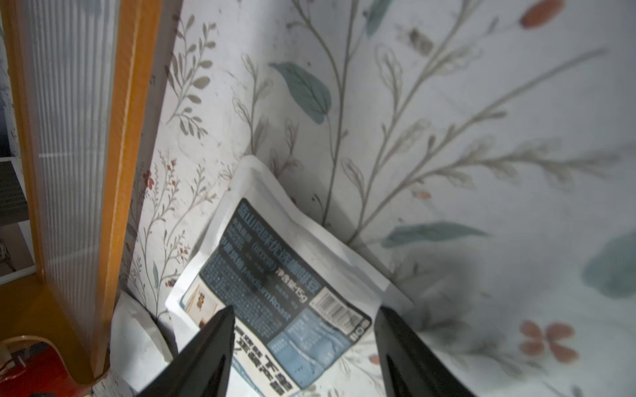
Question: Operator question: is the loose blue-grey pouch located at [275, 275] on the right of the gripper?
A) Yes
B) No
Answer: B

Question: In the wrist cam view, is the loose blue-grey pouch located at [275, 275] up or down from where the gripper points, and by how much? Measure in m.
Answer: 0.005 meters up

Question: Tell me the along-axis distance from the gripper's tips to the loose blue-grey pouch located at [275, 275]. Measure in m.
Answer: 0.020 meters

